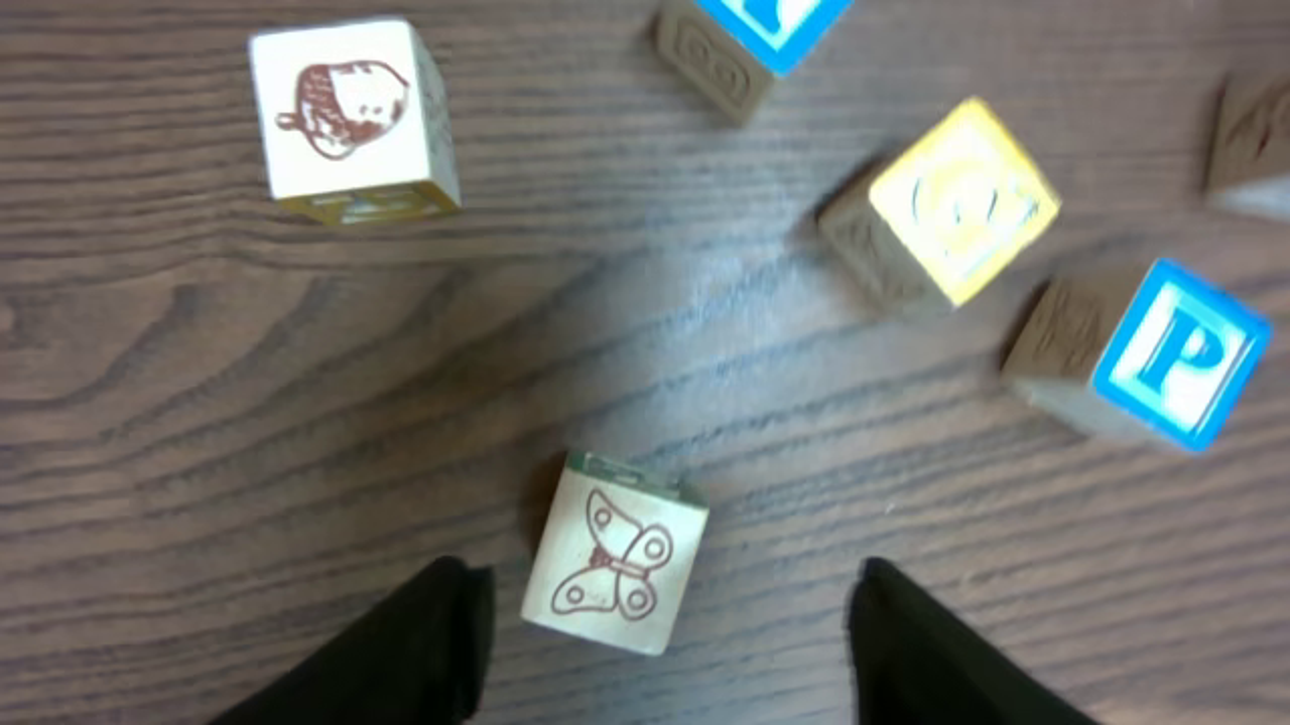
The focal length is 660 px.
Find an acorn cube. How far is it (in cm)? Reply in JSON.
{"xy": [347, 111], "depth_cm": 12.0}
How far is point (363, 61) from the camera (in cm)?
12.0
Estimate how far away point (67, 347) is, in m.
0.146
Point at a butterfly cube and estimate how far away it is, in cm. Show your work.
Pixel: (613, 558)
Edges: (543, 532), (687, 577)
Size in pixels = √((687 − 543)² + (577 − 532)²) = 151 px
Actual size ≈ 2.9 cm
Depth = focal length × actual size / size in pixels = 660 × 2.9 / 151 = 12.7 cm
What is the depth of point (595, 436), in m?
0.155
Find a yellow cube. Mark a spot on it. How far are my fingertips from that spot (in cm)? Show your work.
Where the fingertips would meet: at (640, 595), depth ≈ 9.5 cm
Yellow cube: at (968, 192), depth ≈ 12.8 cm
Ahead = object depth − fingertip depth = 12.8 − 9.5 = 3.3 cm
Right of the fingertips ≈ 6.4 cm
Down from the fingertips ≈ -6.8 cm
Straight-line distance = √(ahead² + right² + down²) = √(3.3² + 6.4² + (-6.8)²) = 9.9 cm
